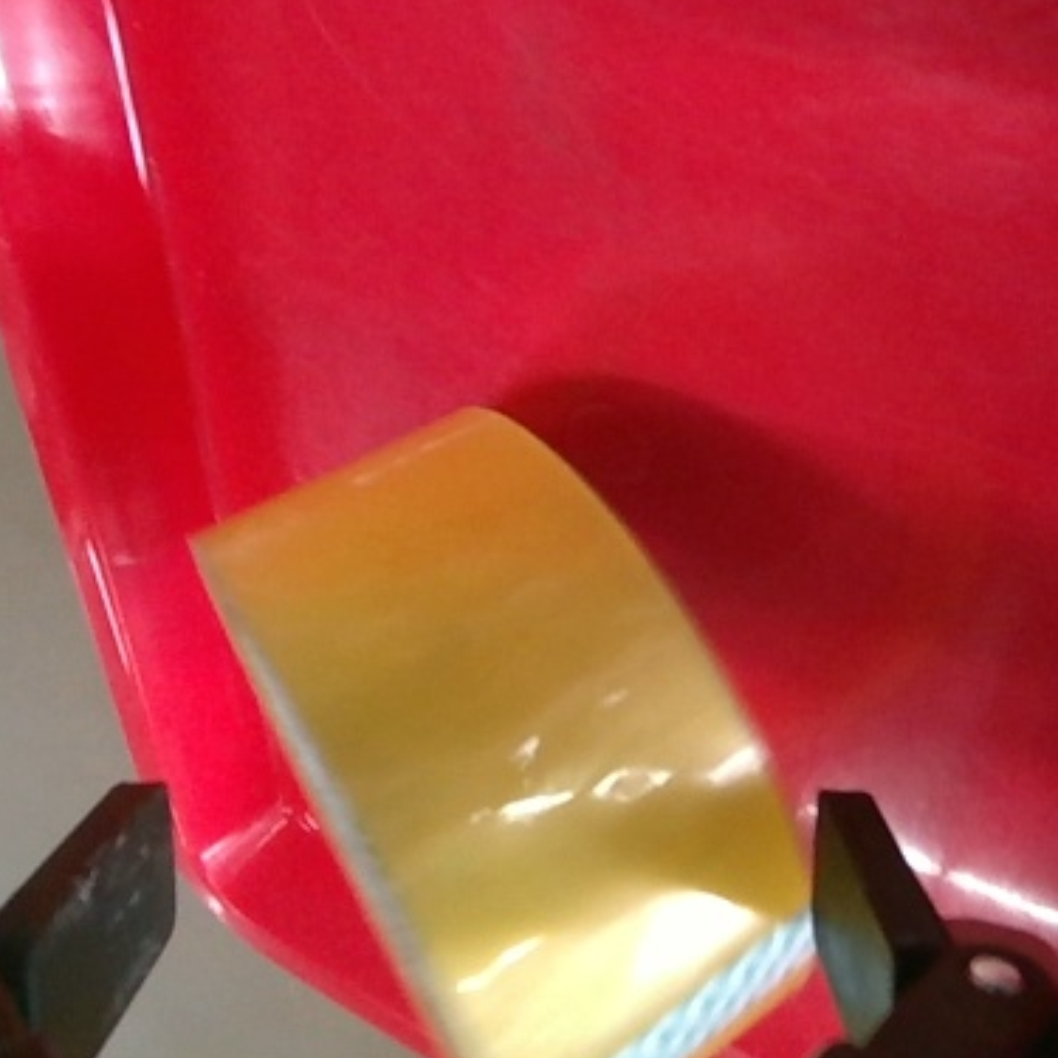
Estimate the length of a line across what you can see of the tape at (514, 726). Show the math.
True span: about 5.5 cm
Edge pixels: (343, 859), (717, 669)
Apparent span = sqrt((717 - 343)^2 + (859 - 669)^2) = 419 px
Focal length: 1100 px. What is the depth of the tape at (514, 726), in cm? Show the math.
Distance from the camera = focal length * true span / apparent span = 1100 * 5.5 / 419 = 14.4 cm
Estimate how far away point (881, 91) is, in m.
0.143
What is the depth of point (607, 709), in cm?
14.6
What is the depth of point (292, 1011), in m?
0.409
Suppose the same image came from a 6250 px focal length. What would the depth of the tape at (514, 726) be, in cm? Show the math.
Distance from the camera = focal length * true span / apparent span = 6250 * 5.5 / 419 = 82.0 cm
